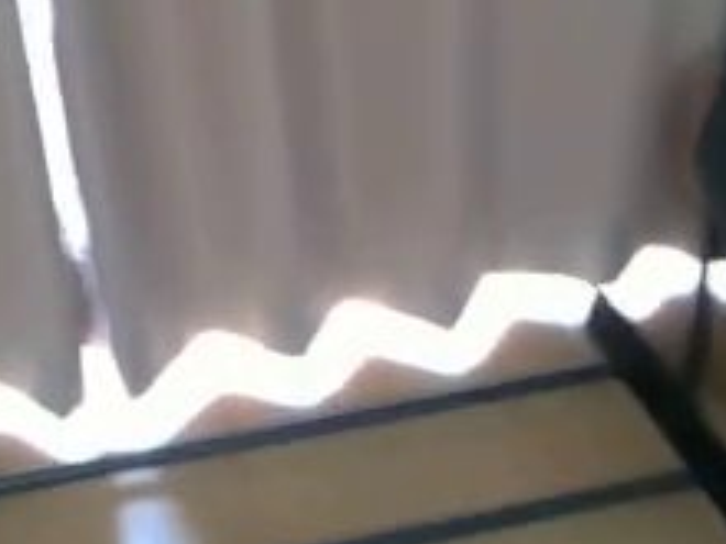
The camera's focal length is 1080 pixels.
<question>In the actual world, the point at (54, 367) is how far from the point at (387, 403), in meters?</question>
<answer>0.360 meters.</answer>
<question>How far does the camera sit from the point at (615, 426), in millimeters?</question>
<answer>1171 millimeters.</answer>
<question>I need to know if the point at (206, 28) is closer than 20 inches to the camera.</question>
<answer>No.</answer>
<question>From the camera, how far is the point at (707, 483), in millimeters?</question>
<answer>1106 millimeters.</answer>
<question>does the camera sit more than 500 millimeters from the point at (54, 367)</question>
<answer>Yes.</answer>
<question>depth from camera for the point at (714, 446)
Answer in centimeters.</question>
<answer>112.4 centimeters.</answer>
